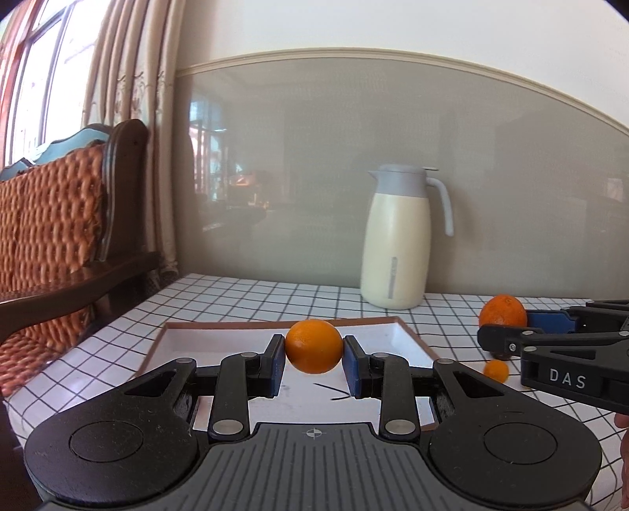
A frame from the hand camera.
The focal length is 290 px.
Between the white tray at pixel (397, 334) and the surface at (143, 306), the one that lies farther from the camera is the surface at (143, 306).
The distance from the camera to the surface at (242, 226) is 703 millimetres.
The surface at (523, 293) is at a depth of 638 millimetres.
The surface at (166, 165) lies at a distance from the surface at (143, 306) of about 372 millimetres.
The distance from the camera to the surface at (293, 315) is 522 millimetres.
